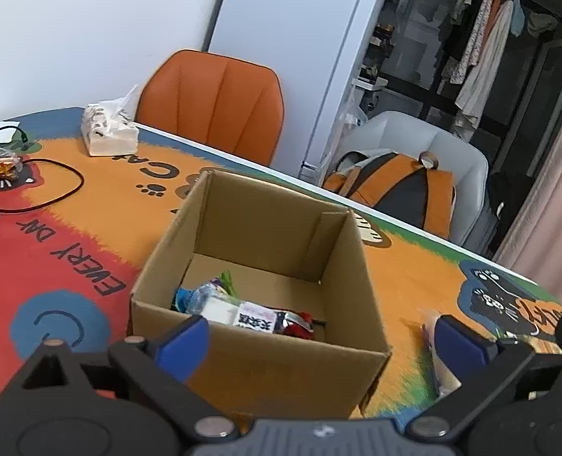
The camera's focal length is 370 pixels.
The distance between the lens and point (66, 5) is 629 millimetres.
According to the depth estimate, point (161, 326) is 194 millimetres from the camera.
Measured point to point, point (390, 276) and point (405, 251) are 100 millimetres apart.
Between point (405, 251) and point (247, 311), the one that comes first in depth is point (247, 311).
